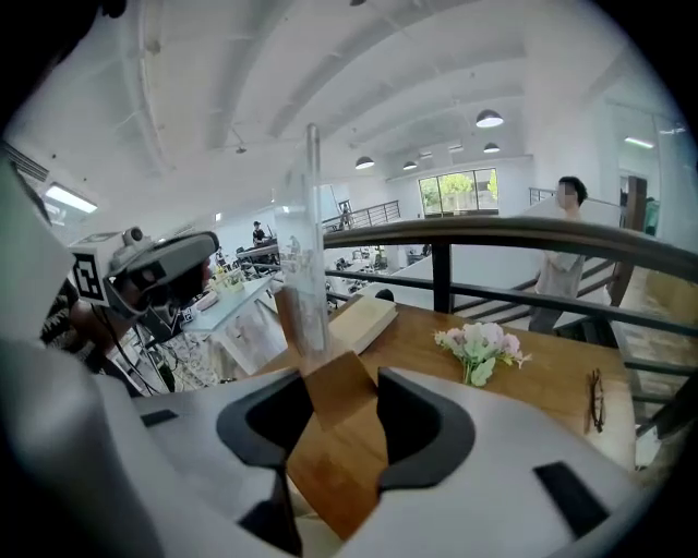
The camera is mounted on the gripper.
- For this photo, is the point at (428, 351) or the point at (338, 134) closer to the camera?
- The point at (428, 351)
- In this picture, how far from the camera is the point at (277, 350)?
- 1710 millimetres
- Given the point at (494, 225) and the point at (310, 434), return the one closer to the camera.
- The point at (310, 434)
